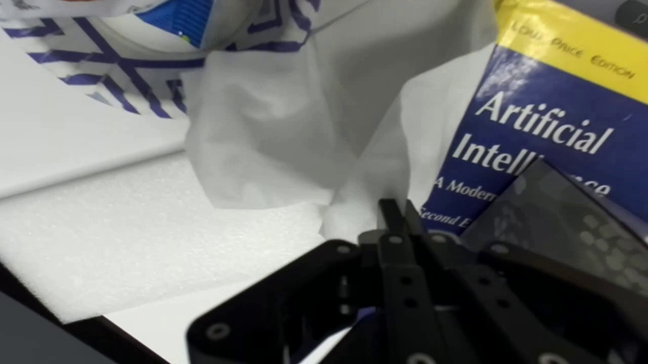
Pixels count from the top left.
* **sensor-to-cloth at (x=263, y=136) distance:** 7.3 inches.
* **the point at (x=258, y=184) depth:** 7.5 inches.
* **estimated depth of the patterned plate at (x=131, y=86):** 7.3 inches.
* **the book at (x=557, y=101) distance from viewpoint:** 7.6 inches.
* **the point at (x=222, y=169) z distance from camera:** 7.2 inches.
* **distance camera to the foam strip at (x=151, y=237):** 10.3 inches.
